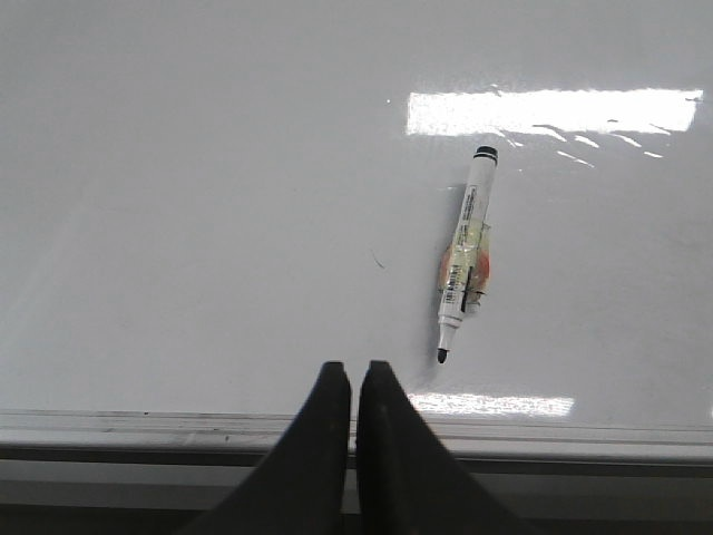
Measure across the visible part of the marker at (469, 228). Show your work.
Physical size: about 13.8 cm
Endpoints: (439, 361), (489, 147)
Apparent size = sqrt((489 - 439)^2 + (361 - 147)^2) = 220 px
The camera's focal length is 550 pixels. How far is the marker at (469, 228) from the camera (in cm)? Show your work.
Depth = focal length * physical size / apparent size = 550 * 13.8 / 220 = 34.5 cm
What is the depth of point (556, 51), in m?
0.41
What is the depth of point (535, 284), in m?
0.35
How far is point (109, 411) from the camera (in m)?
0.31
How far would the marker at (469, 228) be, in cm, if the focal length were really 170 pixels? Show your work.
Depth = focal length * physical size / apparent size = 170 * 13.8 / 220 = 10.7 cm
